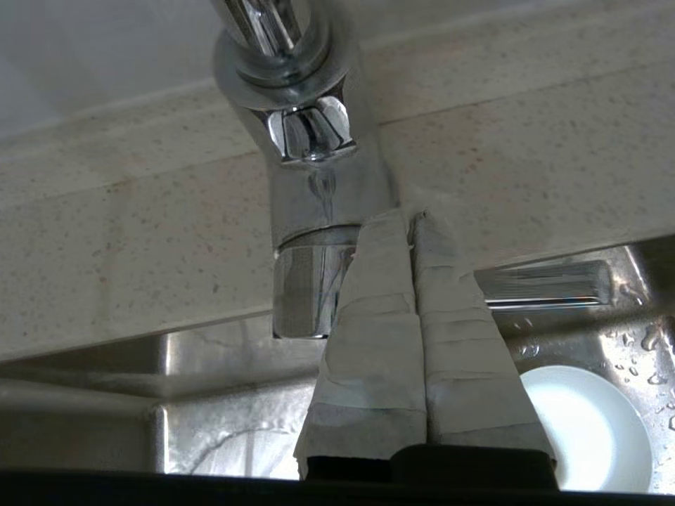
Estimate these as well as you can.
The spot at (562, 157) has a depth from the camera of 21.6cm.
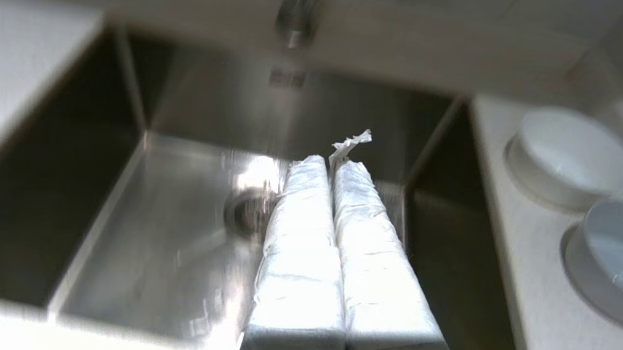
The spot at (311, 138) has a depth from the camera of 64.0cm.
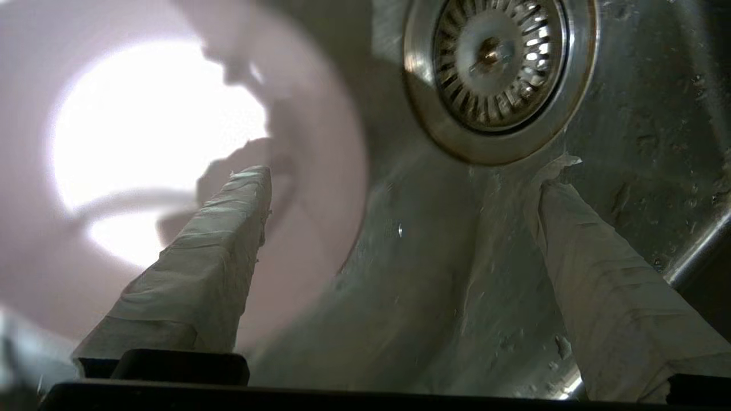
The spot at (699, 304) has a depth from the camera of 27.1cm.
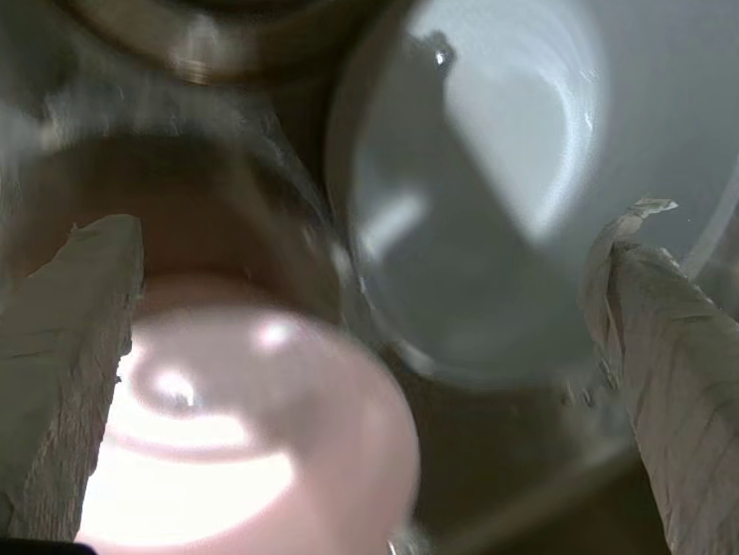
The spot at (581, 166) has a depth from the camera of 24.5cm.
